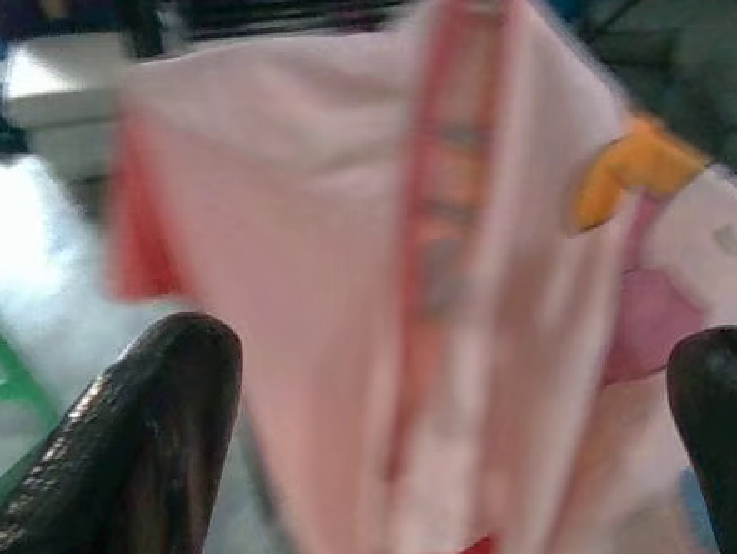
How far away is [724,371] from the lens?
8.5cm

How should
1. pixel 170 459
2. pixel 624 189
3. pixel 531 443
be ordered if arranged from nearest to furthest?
pixel 170 459 → pixel 624 189 → pixel 531 443

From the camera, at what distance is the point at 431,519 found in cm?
41.8

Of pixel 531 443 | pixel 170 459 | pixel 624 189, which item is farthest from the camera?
pixel 531 443

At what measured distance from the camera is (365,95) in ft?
1.055

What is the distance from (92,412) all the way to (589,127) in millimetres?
239

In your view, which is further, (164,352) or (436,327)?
(436,327)

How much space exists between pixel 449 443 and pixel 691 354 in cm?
29.7

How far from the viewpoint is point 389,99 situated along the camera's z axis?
31.5cm

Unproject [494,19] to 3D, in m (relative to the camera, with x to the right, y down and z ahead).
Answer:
(0.050, -0.101, 0.270)

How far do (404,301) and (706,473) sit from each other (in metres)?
0.275

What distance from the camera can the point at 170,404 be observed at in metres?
0.076

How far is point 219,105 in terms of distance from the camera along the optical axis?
36.8 centimetres

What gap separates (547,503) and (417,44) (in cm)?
25.0

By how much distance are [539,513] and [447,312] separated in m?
0.134

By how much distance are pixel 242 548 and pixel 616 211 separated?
81.9 cm

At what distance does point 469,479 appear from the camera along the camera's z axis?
0.383 metres

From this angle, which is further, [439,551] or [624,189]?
[439,551]

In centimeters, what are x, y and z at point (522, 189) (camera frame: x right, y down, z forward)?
(6.6, -3.7, 28.8)

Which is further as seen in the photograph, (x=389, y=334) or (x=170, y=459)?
(x=389, y=334)

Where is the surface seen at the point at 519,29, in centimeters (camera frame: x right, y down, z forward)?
(5.8, -9.5, 26.5)

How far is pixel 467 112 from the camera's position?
0.294 m

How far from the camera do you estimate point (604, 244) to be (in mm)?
278
